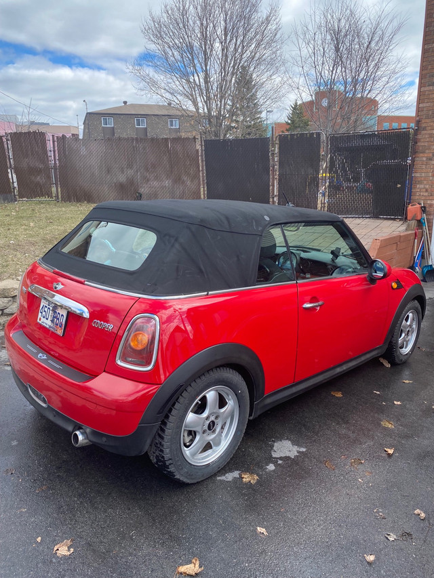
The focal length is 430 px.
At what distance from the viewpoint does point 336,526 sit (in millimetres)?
2281

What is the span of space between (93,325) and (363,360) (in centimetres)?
243

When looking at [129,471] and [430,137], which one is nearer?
[129,471]

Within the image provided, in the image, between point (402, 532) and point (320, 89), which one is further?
point (320, 89)

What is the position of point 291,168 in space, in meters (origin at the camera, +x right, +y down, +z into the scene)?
(2.04, -3.28, 11.71)

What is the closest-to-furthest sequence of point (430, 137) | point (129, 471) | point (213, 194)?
point (129, 471)
point (430, 137)
point (213, 194)

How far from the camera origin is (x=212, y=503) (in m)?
2.43

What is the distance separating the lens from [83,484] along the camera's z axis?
2.56 meters

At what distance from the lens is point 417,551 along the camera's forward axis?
2133 mm

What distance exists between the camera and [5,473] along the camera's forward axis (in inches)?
104

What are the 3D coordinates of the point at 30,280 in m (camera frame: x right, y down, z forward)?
(-1.26, -0.06, 2.91)

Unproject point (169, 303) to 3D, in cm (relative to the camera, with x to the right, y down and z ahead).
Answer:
(-25, 8, 228)

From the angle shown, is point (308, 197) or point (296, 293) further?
point (308, 197)

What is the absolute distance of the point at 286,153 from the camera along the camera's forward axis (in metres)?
11.7

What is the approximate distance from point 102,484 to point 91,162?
13759 mm

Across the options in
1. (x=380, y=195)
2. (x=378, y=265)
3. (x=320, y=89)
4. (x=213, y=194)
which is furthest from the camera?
(x=320, y=89)

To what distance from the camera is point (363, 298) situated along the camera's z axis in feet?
11.4

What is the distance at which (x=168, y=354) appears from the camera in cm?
222

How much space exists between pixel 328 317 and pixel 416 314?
1728 mm

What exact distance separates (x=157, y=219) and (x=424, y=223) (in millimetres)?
7284

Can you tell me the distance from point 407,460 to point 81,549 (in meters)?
2.06

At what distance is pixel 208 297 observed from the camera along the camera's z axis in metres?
2.45

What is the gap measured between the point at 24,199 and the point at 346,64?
14859 millimetres
